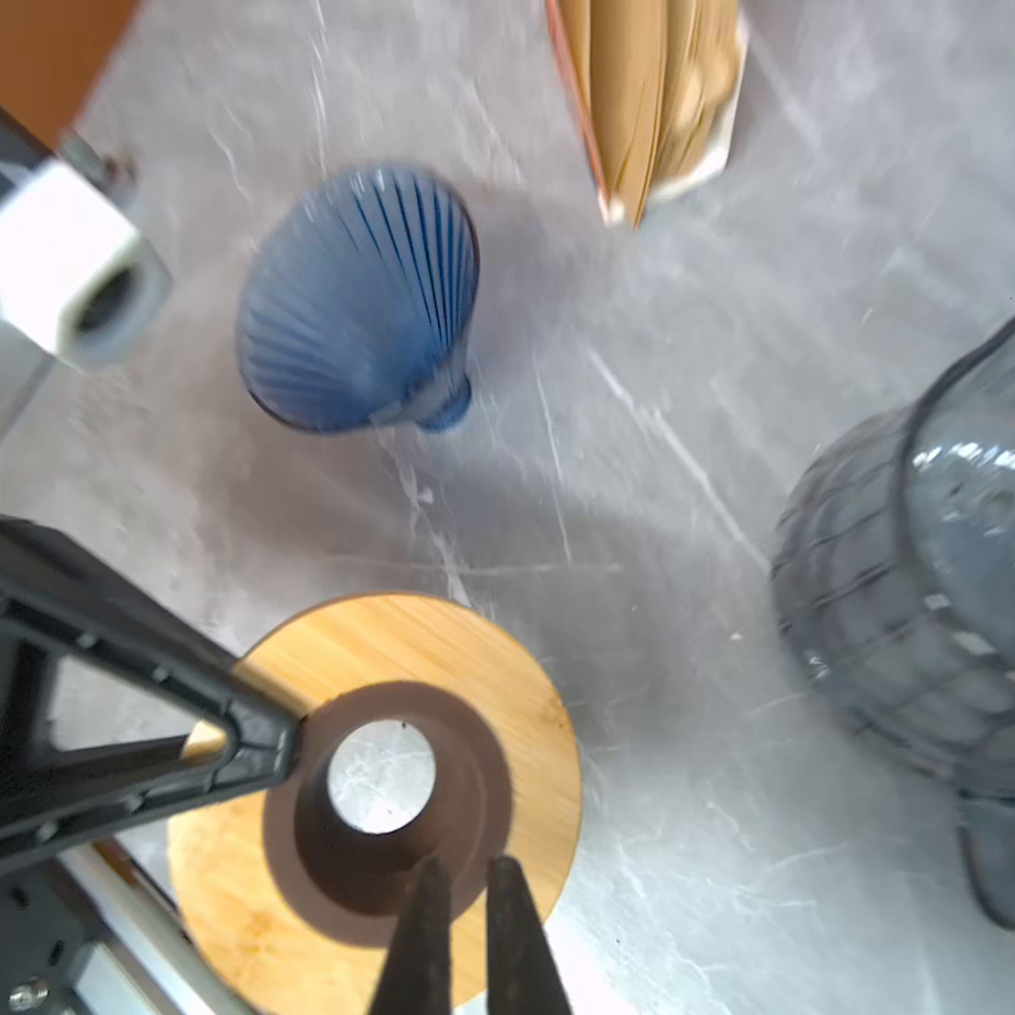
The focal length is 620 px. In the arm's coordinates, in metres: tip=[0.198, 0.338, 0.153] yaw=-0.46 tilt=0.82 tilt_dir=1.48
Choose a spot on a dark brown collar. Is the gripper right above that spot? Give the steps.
Dark brown collar: at (477, 757)
Going straight down, the gripper lands at: (574, 823)
Error right in the image ~ -0.020 m
Error up in the image ~ 0.016 m
Image right, in the arm's axes = (cos(yaw), sin(yaw)) = (cos(-0.46), sin(-0.46)) = (0.896, -0.444)
Image up, in the arm's axes = (-sin(yaw), cos(yaw)) = (0.444, 0.896)
Move = error right * image right + error up * image up = -0.020 * (0.896, -0.444) + 0.016 * (0.444, 0.896) = (-0.011, 0.023) m
Goal = tip + move = (0.198, 0.338) + (-0.011, 0.023) = (0.187, 0.361) m
Length of the move = sqrt((-0.011)**2 + 0.023**2) = 0.025 m
Lined up (within 0.02 m)? 0.025 >= 0.02, so no
